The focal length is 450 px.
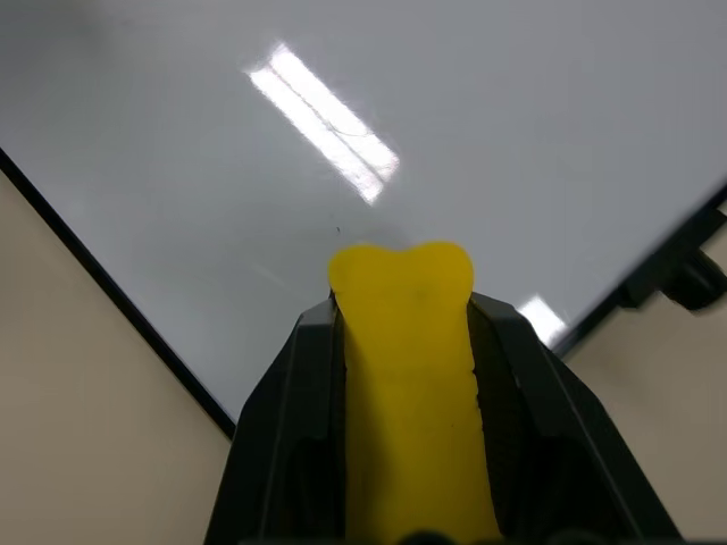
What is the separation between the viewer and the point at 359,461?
0.078m

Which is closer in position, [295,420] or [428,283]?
[295,420]

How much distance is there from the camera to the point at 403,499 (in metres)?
0.076

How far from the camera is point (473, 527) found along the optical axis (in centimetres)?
7.4

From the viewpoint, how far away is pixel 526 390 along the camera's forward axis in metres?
0.067

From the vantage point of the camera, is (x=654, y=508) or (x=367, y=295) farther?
(x=367, y=295)

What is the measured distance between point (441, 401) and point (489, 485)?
16mm

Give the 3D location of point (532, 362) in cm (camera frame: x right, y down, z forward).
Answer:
(2.7, 1.4, 7.0)

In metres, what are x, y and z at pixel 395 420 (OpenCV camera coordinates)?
(0.007, 0.027, 0.081)

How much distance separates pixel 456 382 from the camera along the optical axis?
0.278 ft

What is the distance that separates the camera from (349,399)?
8.3cm

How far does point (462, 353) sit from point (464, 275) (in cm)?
1.7

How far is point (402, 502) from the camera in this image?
0.076m

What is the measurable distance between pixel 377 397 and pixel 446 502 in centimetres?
2.1

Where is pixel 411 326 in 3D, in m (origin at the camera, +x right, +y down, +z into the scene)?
(0.011, 0.011, 0.088)

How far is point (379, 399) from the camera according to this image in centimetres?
8.3

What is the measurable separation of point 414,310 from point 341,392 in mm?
24

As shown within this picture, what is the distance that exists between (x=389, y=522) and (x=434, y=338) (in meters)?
0.033

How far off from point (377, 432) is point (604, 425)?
0.121 ft

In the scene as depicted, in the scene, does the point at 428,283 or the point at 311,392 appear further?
the point at 428,283

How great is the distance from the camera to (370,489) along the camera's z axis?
0.249ft
